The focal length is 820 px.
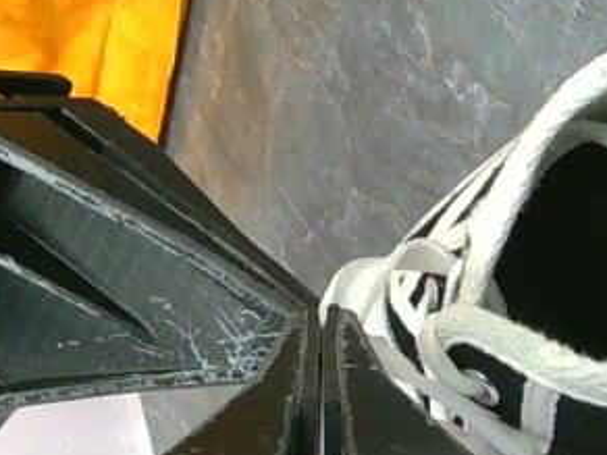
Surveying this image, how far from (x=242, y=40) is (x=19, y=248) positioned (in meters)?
0.269

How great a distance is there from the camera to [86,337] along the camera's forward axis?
17.0 cm

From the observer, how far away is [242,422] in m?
0.093

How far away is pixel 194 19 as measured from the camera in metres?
0.472

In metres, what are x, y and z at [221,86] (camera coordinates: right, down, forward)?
(-0.045, -0.077, 0.447)

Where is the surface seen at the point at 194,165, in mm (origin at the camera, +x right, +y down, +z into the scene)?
(-65, -38, 494)

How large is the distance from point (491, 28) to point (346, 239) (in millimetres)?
121

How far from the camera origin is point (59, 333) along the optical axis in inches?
6.79

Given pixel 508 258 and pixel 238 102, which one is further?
pixel 238 102

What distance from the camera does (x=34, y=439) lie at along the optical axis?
0.629 metres

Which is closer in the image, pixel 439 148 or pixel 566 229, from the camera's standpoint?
pixel 566 229

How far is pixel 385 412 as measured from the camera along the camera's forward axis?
0.096m

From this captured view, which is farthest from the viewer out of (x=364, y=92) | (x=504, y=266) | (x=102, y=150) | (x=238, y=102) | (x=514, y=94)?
(x=238, y=102)

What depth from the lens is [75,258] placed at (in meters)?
0.169

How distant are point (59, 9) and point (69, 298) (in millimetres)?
362

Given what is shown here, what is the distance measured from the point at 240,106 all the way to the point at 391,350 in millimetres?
283

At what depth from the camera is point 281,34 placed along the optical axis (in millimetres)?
378

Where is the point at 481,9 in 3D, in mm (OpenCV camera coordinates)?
(57, -69, 256)

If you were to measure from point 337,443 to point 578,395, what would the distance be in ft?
0.171

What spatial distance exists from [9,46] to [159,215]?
1.249 feet

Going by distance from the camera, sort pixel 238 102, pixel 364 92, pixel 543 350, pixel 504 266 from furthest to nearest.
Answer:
pixel 238 102, pixel 364 92, pixel 504 266, pixel 543 350

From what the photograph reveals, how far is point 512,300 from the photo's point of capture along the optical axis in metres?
0.152

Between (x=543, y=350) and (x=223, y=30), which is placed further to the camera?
(x=223, y=30)
